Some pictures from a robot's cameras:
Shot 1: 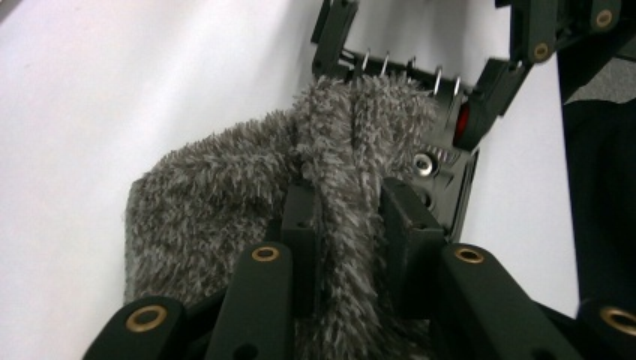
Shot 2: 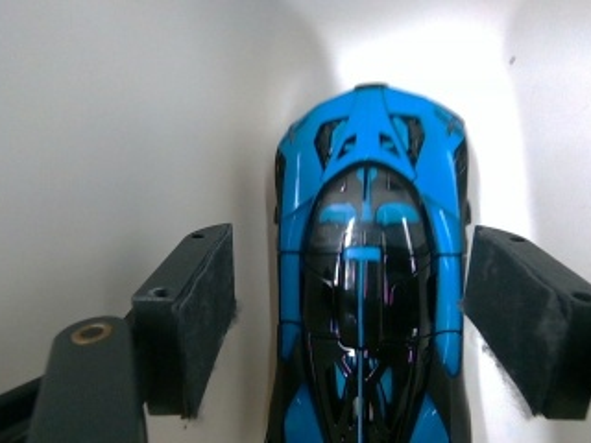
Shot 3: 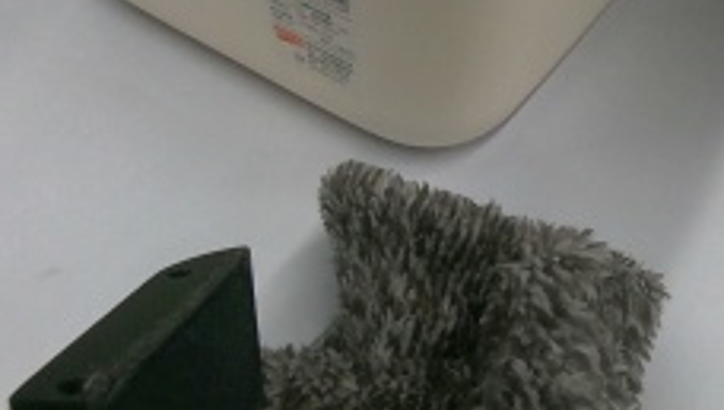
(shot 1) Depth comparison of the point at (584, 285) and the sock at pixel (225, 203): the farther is the point at (584, 285).
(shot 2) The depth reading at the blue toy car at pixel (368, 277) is 13 cm.
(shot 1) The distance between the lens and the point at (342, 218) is 8 cm.
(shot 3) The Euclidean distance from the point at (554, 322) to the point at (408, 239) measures 5 cm.
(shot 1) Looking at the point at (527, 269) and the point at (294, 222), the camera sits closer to the point at (294, 222).
